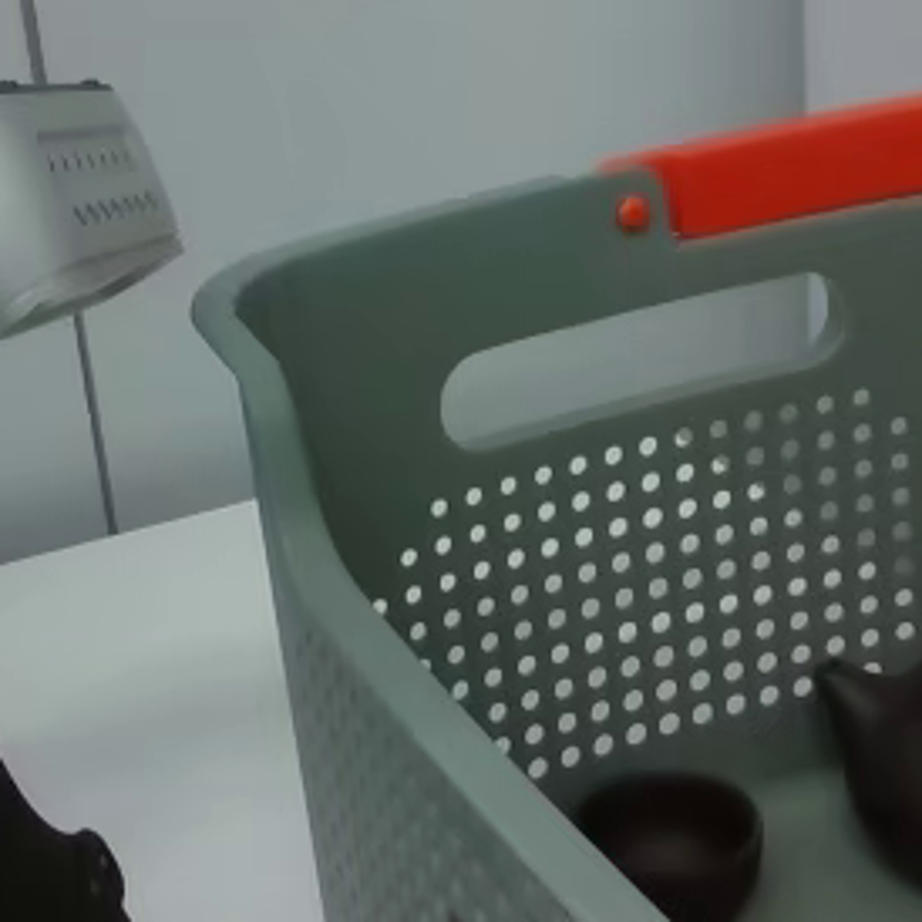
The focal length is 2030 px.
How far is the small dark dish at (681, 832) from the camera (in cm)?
53.2
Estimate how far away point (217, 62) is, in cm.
76.2
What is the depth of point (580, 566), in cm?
52.5
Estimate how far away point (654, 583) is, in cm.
53.6
